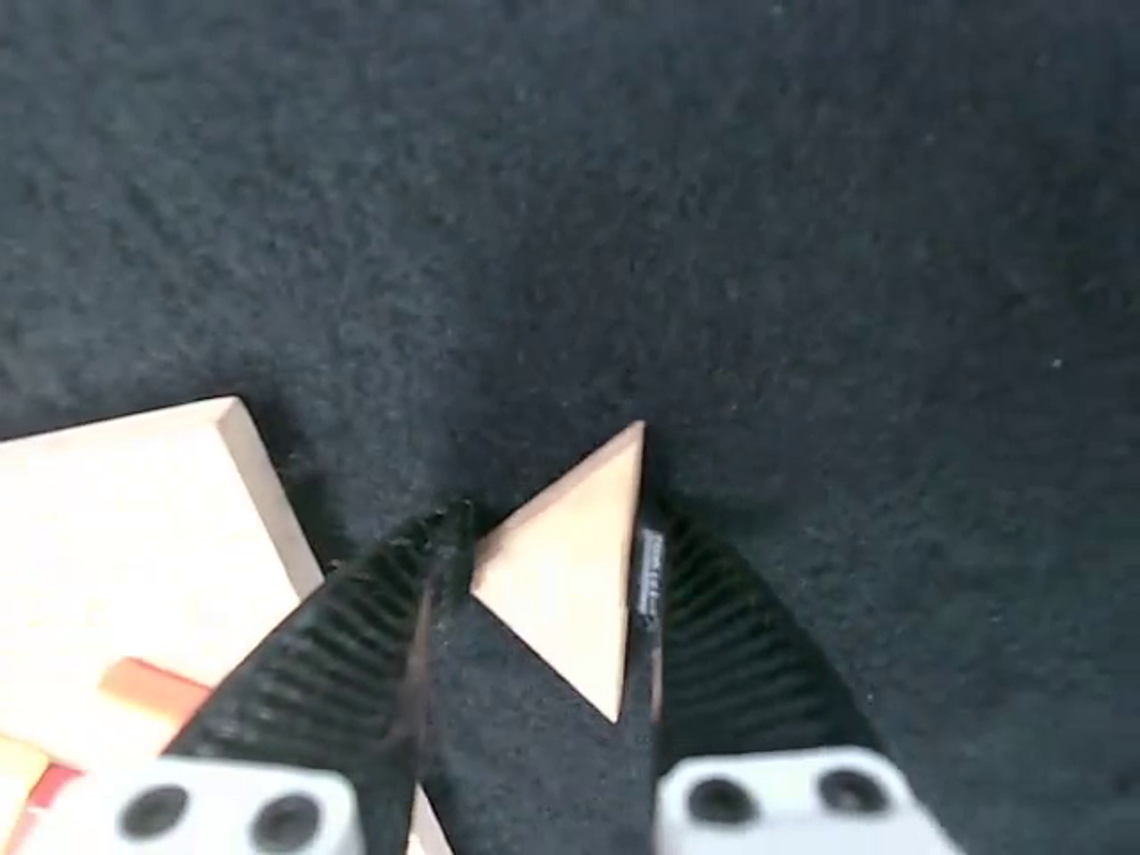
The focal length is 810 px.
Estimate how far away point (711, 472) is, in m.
0.109
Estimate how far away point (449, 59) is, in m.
0.086
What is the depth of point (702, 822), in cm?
7.3
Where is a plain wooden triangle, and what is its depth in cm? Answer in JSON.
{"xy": [553, 574], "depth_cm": 11.4}
